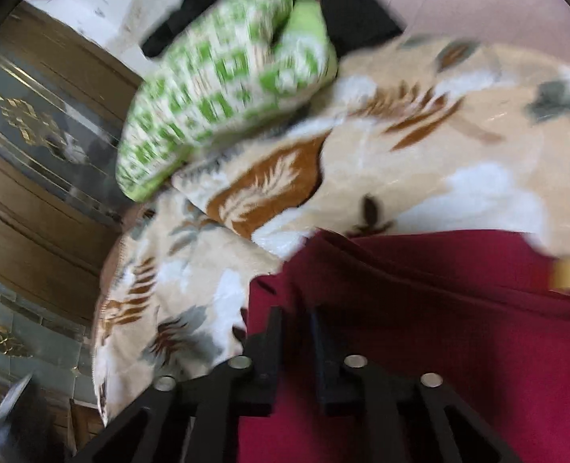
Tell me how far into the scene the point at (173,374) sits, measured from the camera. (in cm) 19.7cm or so.
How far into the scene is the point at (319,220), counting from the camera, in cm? The depth is 18.7cm.
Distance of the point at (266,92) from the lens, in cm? It's roughly 22.4cm from the lens.
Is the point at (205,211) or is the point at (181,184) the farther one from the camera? The point at (181,184) is further.
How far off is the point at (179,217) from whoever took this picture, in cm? Around 37.3cm.
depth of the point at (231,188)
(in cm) Roughly 28.2cm.
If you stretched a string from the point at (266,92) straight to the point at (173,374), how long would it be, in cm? My estimate is 29.9cm.
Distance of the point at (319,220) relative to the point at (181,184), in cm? 28.6cm or so.
